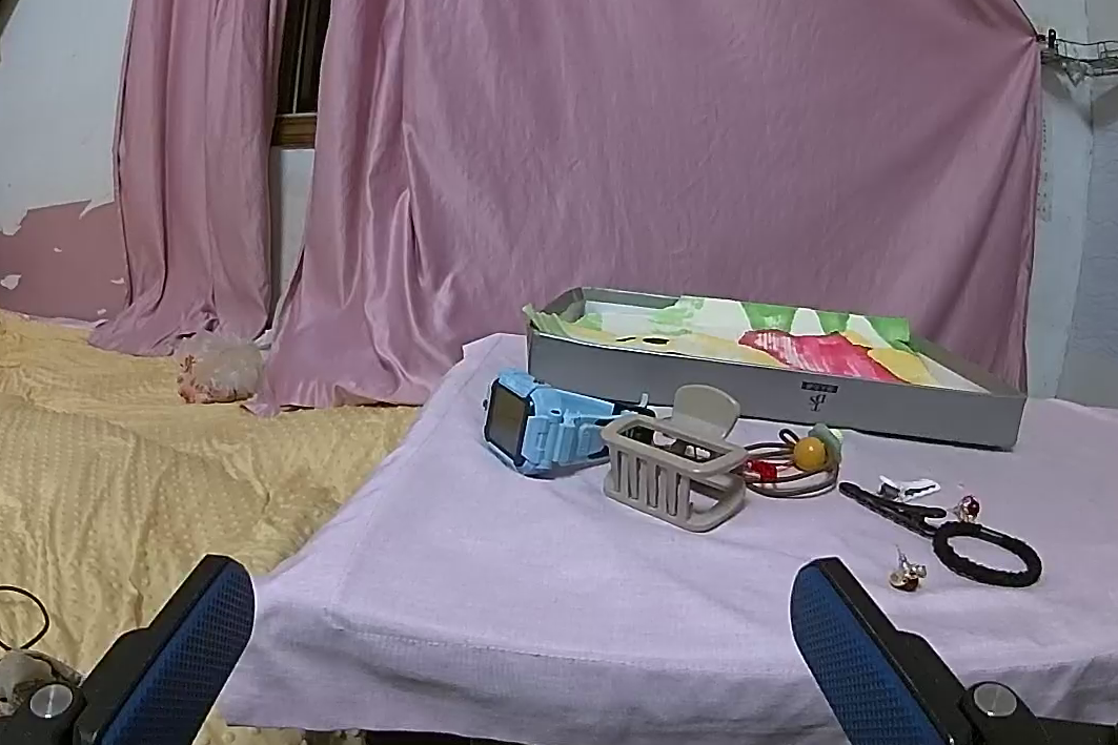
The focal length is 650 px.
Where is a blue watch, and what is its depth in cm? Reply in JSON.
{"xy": [534, 422], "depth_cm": 27.7}
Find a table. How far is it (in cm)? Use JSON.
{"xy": [639, 594], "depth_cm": 20.3}
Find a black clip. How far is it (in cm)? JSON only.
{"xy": [887, 501], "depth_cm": 27.1}
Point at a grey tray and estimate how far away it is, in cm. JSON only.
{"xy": [787, 396], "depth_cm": 36.7}
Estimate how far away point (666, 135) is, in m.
1.153
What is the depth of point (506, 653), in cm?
17.8
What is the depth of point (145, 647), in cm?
7.2
